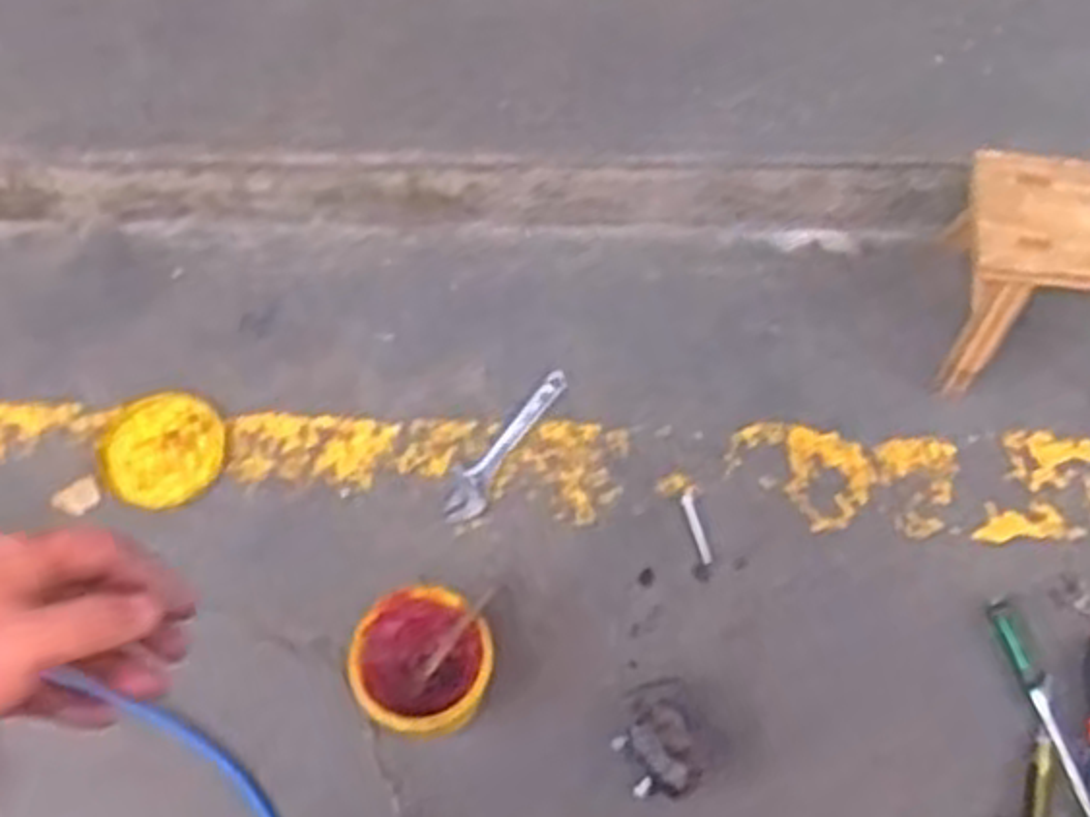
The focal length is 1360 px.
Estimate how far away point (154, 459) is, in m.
1.374
